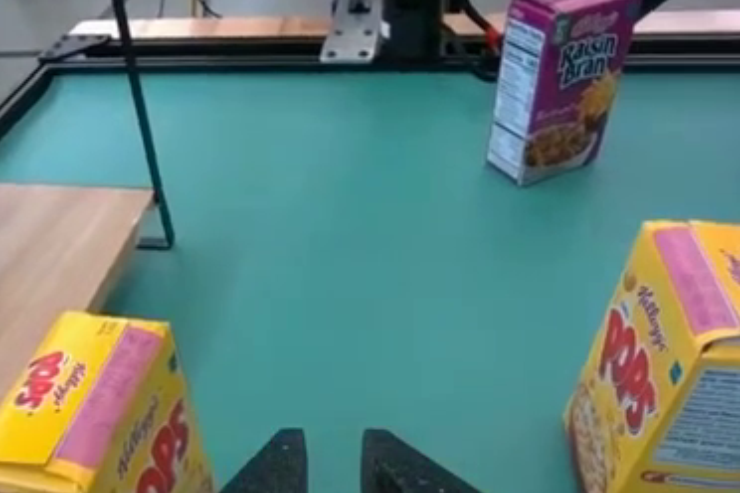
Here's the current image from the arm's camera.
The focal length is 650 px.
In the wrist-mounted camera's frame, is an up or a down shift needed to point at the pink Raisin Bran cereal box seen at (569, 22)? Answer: Up.
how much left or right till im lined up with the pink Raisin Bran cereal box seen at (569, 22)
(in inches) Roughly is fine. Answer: 7 inches to the right.
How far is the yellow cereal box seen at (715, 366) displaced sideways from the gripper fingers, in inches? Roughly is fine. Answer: 5 inches to the right.
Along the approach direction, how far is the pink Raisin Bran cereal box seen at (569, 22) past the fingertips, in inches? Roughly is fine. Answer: 14 inches.
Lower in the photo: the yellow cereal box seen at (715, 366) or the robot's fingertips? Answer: The robot's fingertips.
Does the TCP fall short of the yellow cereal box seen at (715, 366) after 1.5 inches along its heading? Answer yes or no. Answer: Yes.
